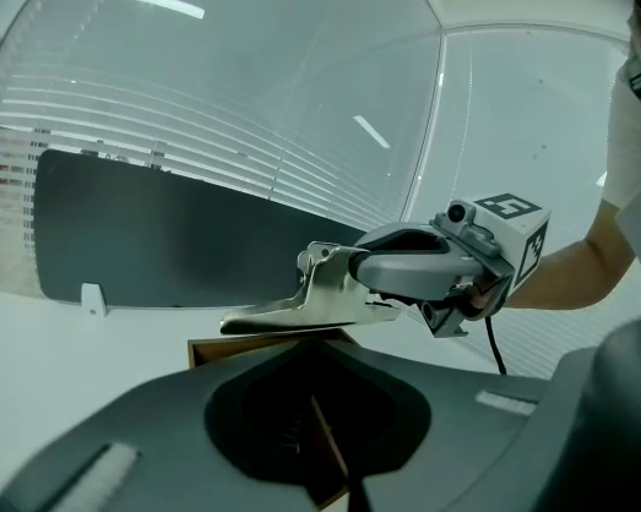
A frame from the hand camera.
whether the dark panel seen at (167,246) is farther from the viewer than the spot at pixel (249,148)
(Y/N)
N
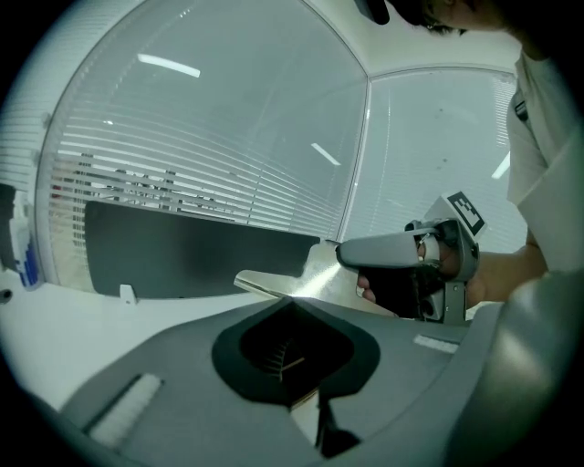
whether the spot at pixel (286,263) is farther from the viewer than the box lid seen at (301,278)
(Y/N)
Y
